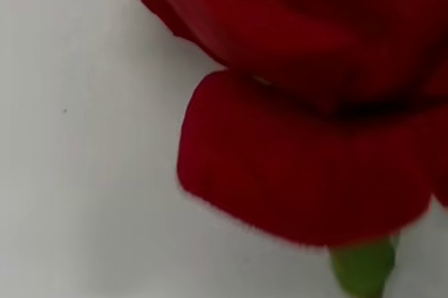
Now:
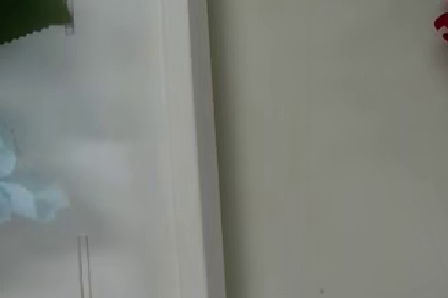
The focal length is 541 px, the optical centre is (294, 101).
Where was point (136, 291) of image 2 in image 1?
out of view
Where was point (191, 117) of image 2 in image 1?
out of view
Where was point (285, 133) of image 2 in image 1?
out of view
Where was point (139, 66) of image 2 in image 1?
out of view
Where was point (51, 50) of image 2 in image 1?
out of view
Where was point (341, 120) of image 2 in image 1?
out of view
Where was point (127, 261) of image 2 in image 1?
out of view
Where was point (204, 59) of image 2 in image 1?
out of view
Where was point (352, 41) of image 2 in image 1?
out of view
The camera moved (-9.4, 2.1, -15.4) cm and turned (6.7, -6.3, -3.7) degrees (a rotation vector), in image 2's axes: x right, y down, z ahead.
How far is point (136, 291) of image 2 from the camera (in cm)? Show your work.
Same point in image 1: out of view, so can't triangulate
Estimated depth ≈ 27.5 cm
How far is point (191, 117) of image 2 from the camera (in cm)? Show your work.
Same point in image 1: out of view, so can't triangulate
Estimated depth ≈ 24.1 cm
